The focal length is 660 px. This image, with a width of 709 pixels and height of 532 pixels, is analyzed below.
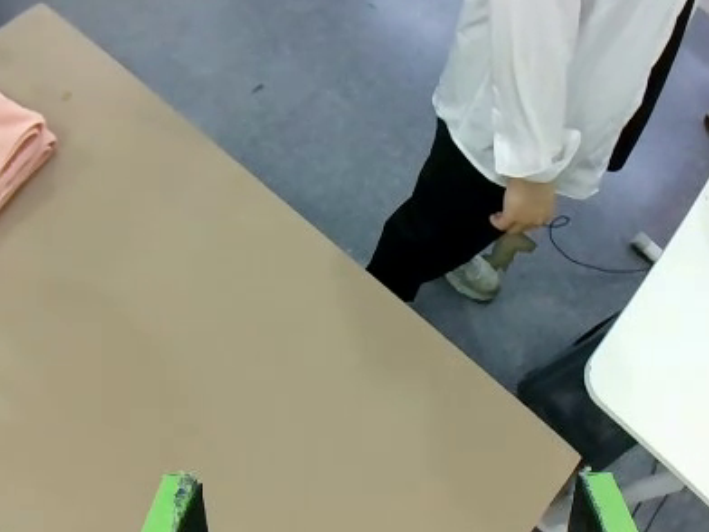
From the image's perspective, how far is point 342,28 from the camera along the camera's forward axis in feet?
7.709

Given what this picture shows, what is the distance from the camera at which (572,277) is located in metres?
2.000

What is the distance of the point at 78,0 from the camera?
2265 millimetres

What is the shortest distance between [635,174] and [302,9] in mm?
1389

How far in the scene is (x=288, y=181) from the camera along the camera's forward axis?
6.566 feet

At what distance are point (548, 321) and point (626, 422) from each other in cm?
108.2

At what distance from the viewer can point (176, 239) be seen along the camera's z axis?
87.3 cm

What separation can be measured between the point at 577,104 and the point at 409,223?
0.458m

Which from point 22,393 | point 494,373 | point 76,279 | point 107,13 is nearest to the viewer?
point 22,393

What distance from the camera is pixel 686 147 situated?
7.759ft

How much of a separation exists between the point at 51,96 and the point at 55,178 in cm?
16.7

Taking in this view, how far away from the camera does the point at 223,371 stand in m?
0.799

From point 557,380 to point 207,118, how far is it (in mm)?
1355

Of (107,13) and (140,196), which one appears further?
(107,13)

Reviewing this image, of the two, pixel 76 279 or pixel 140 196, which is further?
pixel 140 196

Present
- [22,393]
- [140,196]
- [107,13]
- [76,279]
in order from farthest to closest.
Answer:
1. [107,13]
2. [140,196]
3. [76,279]
4. [22,393]

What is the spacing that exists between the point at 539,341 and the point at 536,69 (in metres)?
1.307

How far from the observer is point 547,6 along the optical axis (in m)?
0.664

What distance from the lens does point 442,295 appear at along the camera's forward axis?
190.3 cm

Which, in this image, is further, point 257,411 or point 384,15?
point 384,15

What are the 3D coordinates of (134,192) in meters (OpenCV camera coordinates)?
(-0.315, -0.108, 0.898)

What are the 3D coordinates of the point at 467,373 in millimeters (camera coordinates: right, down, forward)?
(149, 141, 842)

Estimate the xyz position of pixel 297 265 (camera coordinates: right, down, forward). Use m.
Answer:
(-0.077, -0.002, 0.881)
